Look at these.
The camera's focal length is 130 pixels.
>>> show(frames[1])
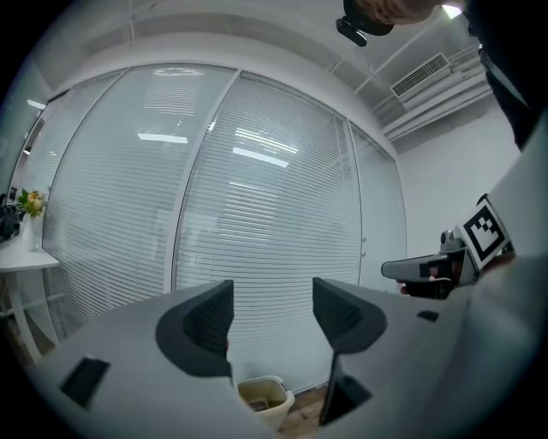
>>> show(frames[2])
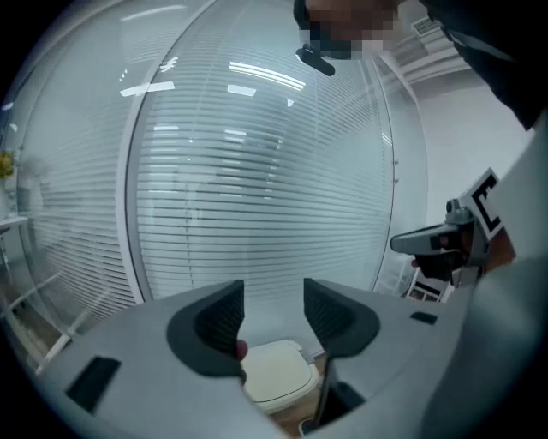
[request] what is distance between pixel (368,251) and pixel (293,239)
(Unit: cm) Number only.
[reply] 41.8
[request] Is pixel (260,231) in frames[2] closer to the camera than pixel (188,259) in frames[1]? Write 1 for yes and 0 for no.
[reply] 1
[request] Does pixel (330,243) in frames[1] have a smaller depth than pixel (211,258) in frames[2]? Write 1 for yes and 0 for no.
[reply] 0
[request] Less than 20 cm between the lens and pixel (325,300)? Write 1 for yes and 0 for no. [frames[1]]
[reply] 1
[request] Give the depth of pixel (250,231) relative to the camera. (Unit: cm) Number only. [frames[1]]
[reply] 51.1
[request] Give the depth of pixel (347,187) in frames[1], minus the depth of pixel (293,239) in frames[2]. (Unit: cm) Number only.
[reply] 40.5
